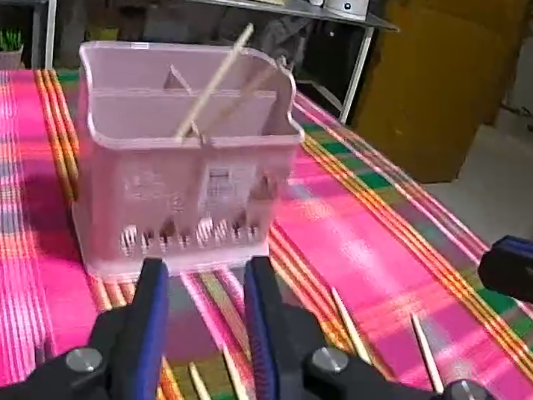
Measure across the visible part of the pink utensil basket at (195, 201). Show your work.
Real size ≈ 17.1 cm
Edge pixels: (184, 270), (192, 45)
Size in the image = √((192 - 184)² + (270 - 45)²) = 225 px
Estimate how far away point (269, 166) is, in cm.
31.2
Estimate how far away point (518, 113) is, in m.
3.218
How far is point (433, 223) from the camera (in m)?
0.439
